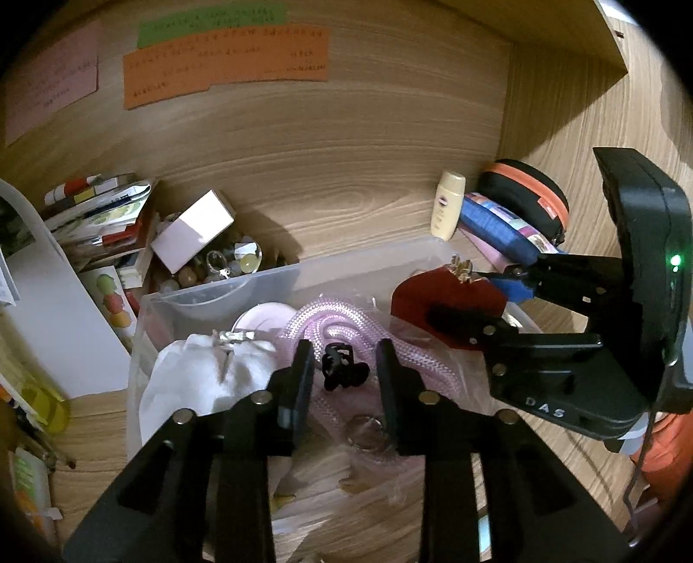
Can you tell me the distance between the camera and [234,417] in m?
0.07

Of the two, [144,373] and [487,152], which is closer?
[144,373]

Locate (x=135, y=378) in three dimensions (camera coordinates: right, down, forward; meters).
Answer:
(-0.116, 0.054, 0.105)

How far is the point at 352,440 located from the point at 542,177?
1.281 feet

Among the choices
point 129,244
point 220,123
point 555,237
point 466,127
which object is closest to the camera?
point 129,244

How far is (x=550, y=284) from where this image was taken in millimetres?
136

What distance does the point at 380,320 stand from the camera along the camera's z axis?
0.517 feet

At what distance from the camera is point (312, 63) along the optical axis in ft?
0.66

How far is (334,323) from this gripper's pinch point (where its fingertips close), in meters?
0.03

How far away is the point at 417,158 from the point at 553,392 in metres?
0.33

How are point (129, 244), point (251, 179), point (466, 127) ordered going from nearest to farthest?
1. point (129, 244)
2. point (251, 179)
3. point (466, 127)

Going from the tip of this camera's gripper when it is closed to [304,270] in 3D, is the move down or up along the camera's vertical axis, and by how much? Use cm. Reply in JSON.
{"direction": "up", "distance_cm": 4.2}

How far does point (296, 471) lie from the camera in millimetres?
142

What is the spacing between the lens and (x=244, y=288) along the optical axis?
0.608 feet

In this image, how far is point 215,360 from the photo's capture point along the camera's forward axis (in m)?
0.10

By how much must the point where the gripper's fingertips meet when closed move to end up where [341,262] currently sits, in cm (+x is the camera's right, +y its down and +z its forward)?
(-0.4, -4.9, 7.6)

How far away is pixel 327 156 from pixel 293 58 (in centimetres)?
12.1

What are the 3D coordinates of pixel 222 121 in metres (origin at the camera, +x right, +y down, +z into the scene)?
(-0.119, -0.152, 0.203)

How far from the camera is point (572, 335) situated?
0.298 ft

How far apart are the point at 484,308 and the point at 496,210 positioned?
24.1 centimetres

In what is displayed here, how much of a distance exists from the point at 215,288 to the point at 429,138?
32.1 cm

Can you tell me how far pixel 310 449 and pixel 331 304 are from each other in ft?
0.34

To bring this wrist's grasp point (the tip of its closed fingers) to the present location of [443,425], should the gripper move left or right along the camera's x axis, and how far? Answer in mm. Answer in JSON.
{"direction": "right", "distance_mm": 28}

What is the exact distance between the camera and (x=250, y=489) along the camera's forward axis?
43 millimetres

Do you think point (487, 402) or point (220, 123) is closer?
point (487, 402)

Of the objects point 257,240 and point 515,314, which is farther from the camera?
point 257,240

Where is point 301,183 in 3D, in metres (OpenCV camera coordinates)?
(-0.050, -0.108, 0.283)
